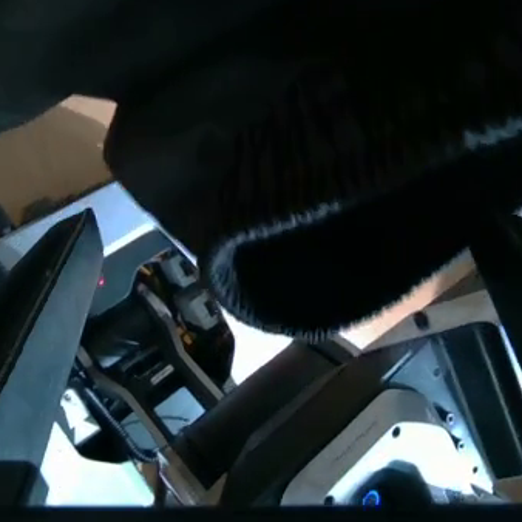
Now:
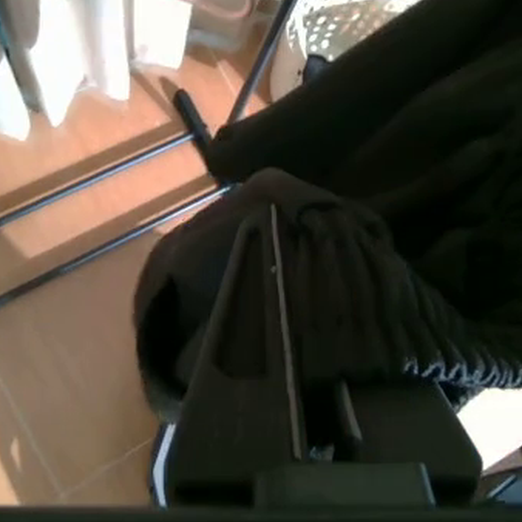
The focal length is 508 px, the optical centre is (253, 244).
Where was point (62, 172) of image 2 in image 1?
out of view
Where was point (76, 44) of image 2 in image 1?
out of view
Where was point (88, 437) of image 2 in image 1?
out of view
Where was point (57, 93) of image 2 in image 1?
out of view
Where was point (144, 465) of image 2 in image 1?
out of view
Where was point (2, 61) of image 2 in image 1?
out of view
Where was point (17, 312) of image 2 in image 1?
out of view
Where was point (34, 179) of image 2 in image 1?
out of view
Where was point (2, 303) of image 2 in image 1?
out of view
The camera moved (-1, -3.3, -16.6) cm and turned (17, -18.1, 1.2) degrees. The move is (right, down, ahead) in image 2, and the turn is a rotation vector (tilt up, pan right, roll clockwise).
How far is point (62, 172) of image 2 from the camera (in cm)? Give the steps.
In image 1: out of view, so can't triangulate
Depth by eye ≈ 122.4 cm
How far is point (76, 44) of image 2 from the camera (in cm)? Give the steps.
In image 1: out of view, so can't triangulate
Depth by eye ≈ 105.2 cm
